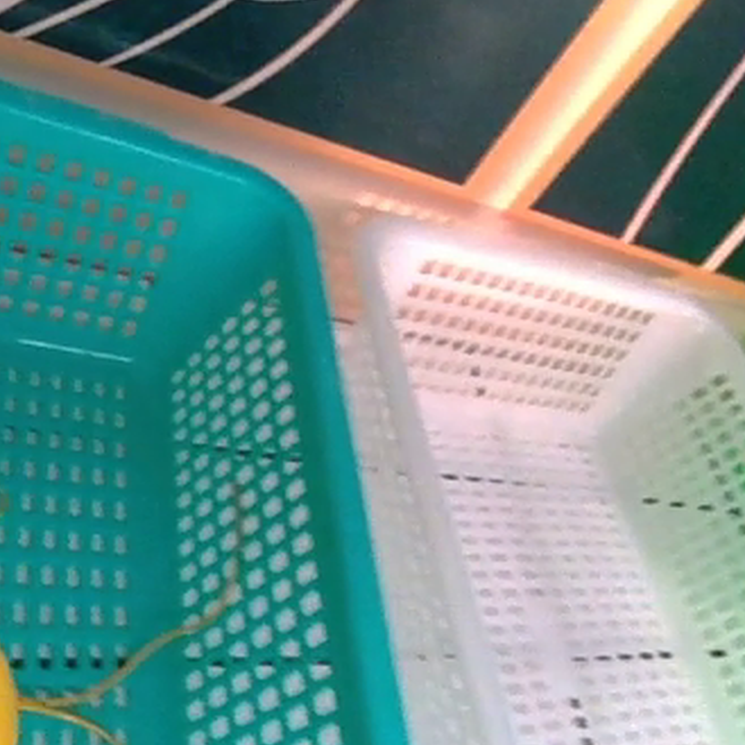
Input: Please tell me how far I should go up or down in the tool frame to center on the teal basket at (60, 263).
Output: In the tool frame, the vertical correction needed to align with the teal basket at (60, 263) is 58 mm down.
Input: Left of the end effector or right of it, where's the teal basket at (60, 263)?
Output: Relative to my fingers, the teal basket at (60, 263) is on my left.
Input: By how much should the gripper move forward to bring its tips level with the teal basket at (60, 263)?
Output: Depth-wise, along the approach, the teal basket at (60, 263) lies in front of the fingers by 280 mm.
